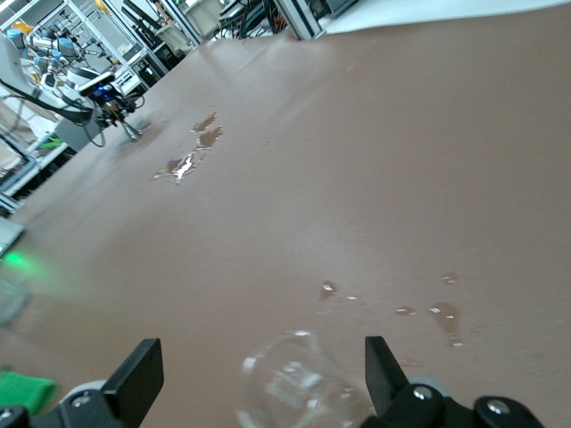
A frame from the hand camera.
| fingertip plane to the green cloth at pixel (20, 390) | 211 mm. |
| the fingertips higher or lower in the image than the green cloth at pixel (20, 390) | Higher. |
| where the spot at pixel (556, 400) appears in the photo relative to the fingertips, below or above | Below. |
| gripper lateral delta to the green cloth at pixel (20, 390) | Left 290 mm. |
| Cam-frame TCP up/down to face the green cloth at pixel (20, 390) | Down. |
